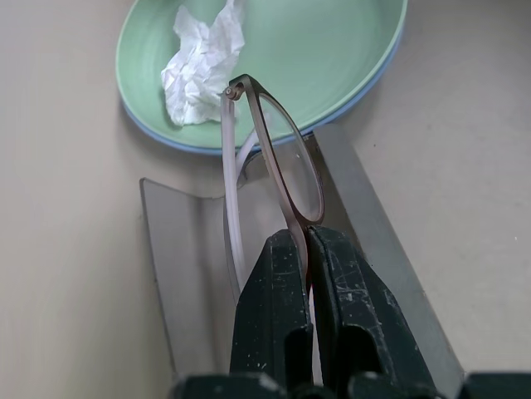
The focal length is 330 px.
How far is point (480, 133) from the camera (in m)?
0.17
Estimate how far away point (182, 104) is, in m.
0.21
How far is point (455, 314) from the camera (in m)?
0.15
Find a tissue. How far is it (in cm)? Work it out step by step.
Position in the image: (196, 75)
Endpoints: (177, 54), (233, 68)
Size in pixels = sqrt((233 - 177)^2 + (68 - 54)^2) = 58 px
True size ≈ 4.2 cm
Depth = focal length * true size / size in pixels = 330 * 4.2 / 58 = 23.9 cm
